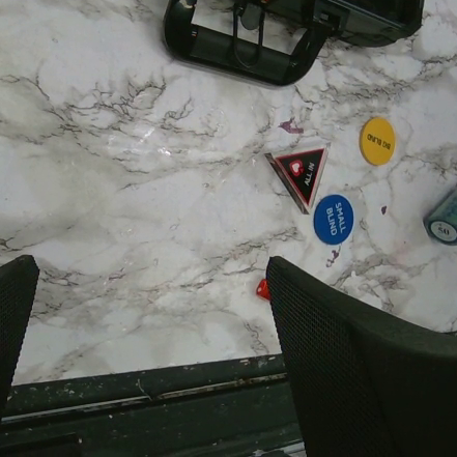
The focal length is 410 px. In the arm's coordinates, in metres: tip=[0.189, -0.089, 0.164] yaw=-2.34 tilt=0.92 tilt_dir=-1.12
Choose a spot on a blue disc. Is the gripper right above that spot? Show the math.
Blue disc: pixel (335, 216)
Spot straight below the gripper: (71, 233)
Offset right in the picture ≈ 0.252 m
Offset up in the picture ≈ 0.007 m
Picture right, in the arm's axes = (cos(yaw), sin(yaw)) = (cos(-2.34), sin(-2.34)) = (-0.696, -0.718)
Picture up, in the arm's axes = (-sin(yaw), cos(yaw)) = (0.718, -0.696)
Move = offset right × picture right + offset up × picture up = 0.252 × (-0.696, -0.718) + 0.007 × (0.718, -0.696) = (-0.170, -0.186) m
Goal = tip + move = (0.189, -0.089) + (-0.170, -0.186) = (0.019, -0.275) m
Length of the move = √((-0.170)² + (-0.186)²) = 0.252 m
Lined up (within 0.02 m)? 0.252 ≥ 0.02, so no
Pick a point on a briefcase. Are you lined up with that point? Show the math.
Briefcase: pixel (360, 1)
Spot straight below the gripper: (71, 233)
Offset right in the picture ≈ 0.225 m
Offset up in the picture ≈ 0.186 m
Picture right, in the arm's axes = (cos(yaw), sin(yaw)) = (cos(-2.34), sin(-2.34)) = (-0.696, -0.718)
Picture up, in the arm's axes = (-sin(yaw), cos(yaw)) = (0.718, -0.696)
Move = offset right × picture right + offset up × picture up = 0.225 × (-0.696, -0.718) + 0.186 × (0.718, -0.696) = (-0.023, -0.291) m
Goal = tip + move = (0.189, -0.089) + (-0.023, -0.291) = (0.166, -0.380) m
Length of the move = √((-0.023)² + (-0.291)²) = 0.292 m
Lined up (within 0.02 m)? 0.292 ≥ 0.02, so no
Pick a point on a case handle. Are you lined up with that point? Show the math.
Case handle: pixel (192, 43)
Spot straight below the gripper: (71, 233)
Offset right in the picture ≈ 0.086 m
Offset up in the picture ≈ 0.140 m
Picture right, in the arm's axes = (cos(yaw), sin(yaw)) = (cos(-2.34), sin(-2.34)) = (-0.696, -0.718)
Picture up, in the arm's axes = (-sin(yaw), cos(yaw)) = (0.718, -0.696)
Move = offset right × picture right + offset up × picture up = 0.086 × (-0.696, -0.718) + 0.140 × (0.718, -0.696) = (0.041, -0.159) m
Goal = tip + move = (0.189, -0.089) + (0.041, -0.159) = (0.230, -0.248) m
Length of the move = √(0.041² + (-0.159)²) = 0.164 m
Lined up (within 0.02 m)? 0.164 ≥ 0.02, so no
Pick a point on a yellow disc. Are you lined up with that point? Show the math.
Yellow disc: pixel (378, 138)
Spot straight below the gripper: (71, 233)
Offset right in the picture ≈ 0.308 m
Offset up in the picture ≈ 0.086 m
Picture right, in the arm's axes = (cos(yaw), sin(yaw)) = (cos(-2.34), sin(-2.34)) = (-0.696, -0.718)
Picture up, in the arm's axes = (-sin(yaw), cos(yaw)) = (0.718, -0.696)
Move = offset right × picture right + offset up × picture up = 0.308 × (-0.696, -0.718) + 0.086 × (0.718, -0.696) = (-0.153, -0.281) m
Goal = tip + move = (0.189, -0.089) + (-0.153, -0.281) = (0.036, -0.370) m
Length of the move = √((-0.153)² + (-0.281)²) = 0.320 m
Lined up (within 0.02 m)? 0.320 ≥ 0.02, so no
